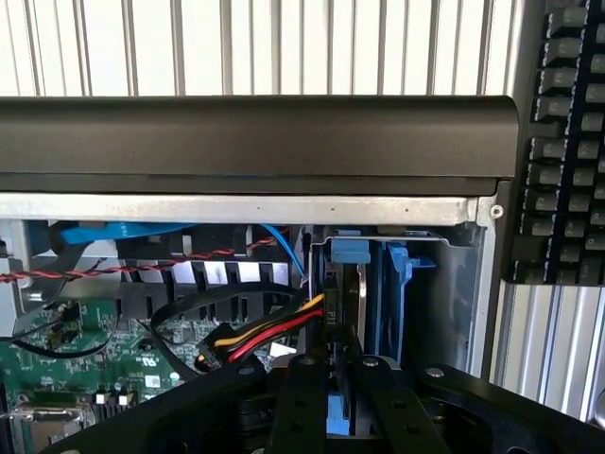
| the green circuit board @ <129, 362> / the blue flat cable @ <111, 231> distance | 9 inches |
